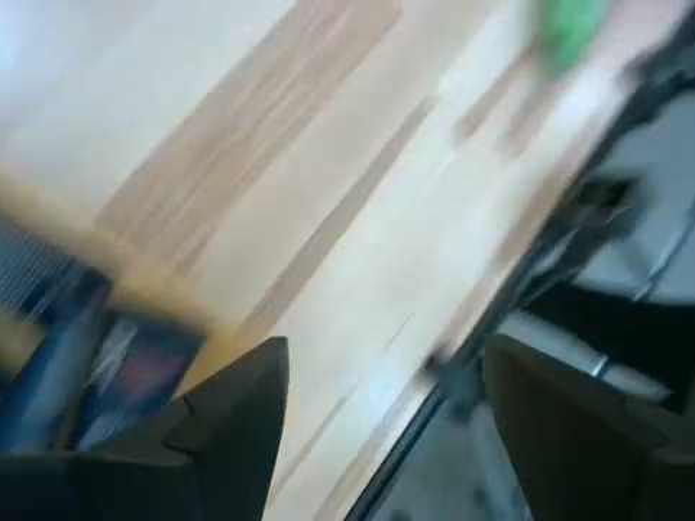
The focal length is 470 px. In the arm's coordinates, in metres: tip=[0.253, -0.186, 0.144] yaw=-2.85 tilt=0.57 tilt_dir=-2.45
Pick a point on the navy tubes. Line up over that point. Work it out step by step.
Navy tubes: pixel (71, 361)
Spot straight below the gripper: (214, 264)
Offset right in the picture ≈ -0.069 m
Offset up in the picture ≈ -0.034 m
Picture right, in the arm's axes = (cos(yaw), sin(yaw)) = (cos(-2.85), sin(-2.85)) = (-0.958, -0.287)
Picture up, in the arm's axes = (-sin(yaw), cos(yaw)) = (0.287, -0.958)
Move = offset right × picture right + offset up × picture up = -0.069 × (-0.958, -0.287) + (-0.034) × (0.287, -0.958) = (0.056, 0.052) m
Goal = tip + move = (0.253, -0.186) + (0.056, 0.052) = (0.309, -0.134) m
Distance to move = √(0.056² + 0.052²) = 0.076 m
Lined up already (within 0.02 m)? 0.076 ≥ 0.02, so no
